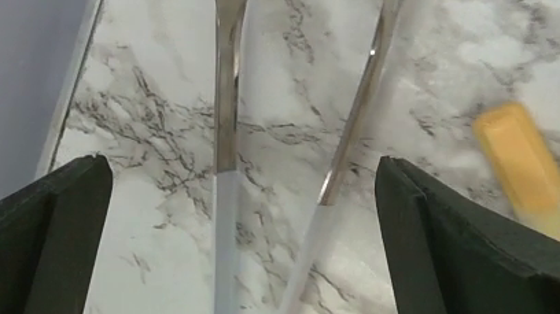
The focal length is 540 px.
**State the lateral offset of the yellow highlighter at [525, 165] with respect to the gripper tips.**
0.114 meters to the right.

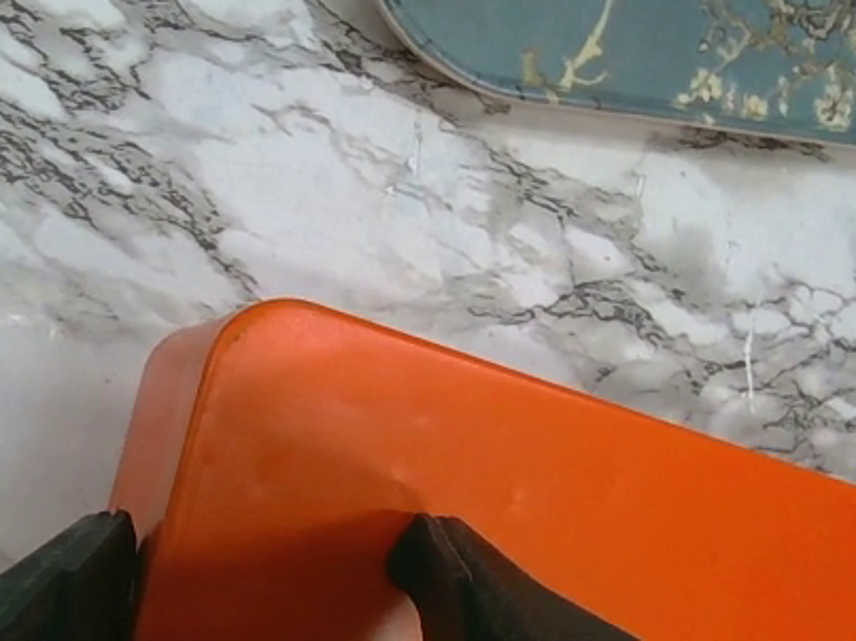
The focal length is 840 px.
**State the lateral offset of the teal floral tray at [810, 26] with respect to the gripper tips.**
0.164 meters to the right.

